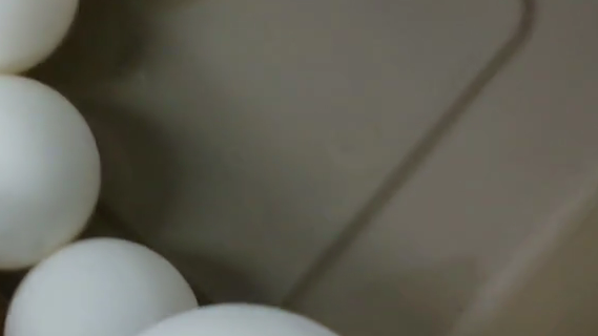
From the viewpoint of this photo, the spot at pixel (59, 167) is 0.174 metres away.
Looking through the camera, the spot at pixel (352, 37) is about 0.213 metres away.
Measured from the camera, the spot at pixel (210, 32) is 0.213 metres away.
